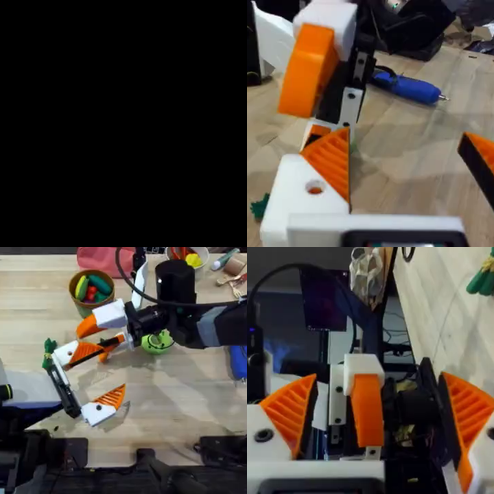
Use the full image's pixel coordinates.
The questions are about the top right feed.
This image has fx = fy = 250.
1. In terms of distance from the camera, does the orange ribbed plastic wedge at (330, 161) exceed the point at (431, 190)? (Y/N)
N
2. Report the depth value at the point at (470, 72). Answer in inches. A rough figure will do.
30 in
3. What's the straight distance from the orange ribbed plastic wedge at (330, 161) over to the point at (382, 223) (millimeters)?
59 mm
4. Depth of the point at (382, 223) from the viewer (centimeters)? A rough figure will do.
10 cm
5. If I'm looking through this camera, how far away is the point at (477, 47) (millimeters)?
1458 mm
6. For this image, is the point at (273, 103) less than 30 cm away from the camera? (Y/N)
N
